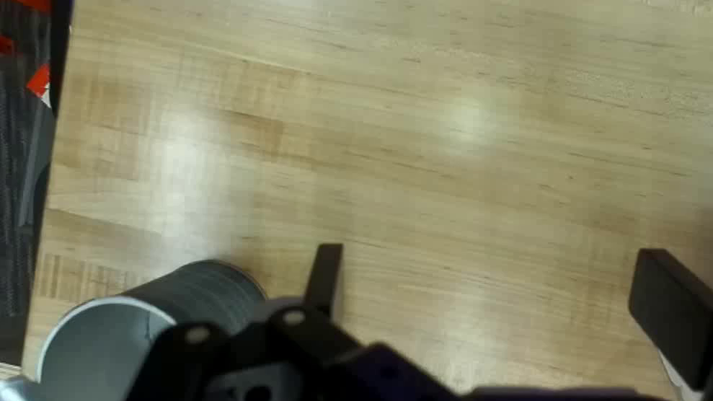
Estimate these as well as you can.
the point at (290, 133) depth value: 29.8 centimetres
the point at (207, 169) depth value: 30.8 centimetres
the point at (93, 9) depth value: 31.3 centimetres
the point at (137, 84) depth value: 31.2 centimetres
the point at (396, 371) depth value: 9.0 centimetres
